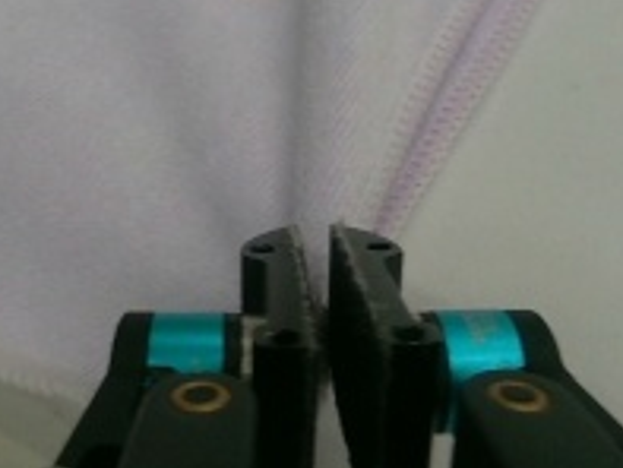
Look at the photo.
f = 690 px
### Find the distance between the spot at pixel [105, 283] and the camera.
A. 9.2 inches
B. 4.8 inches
B.

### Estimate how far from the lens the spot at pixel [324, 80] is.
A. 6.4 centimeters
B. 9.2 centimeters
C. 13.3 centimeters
C.

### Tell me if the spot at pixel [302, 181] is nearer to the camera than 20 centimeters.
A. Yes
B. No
A.

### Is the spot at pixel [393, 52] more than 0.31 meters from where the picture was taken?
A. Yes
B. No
B.

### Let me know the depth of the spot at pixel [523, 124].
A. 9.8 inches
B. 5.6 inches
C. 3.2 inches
B.

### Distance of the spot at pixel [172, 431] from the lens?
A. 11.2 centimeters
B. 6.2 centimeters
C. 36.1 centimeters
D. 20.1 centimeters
B.

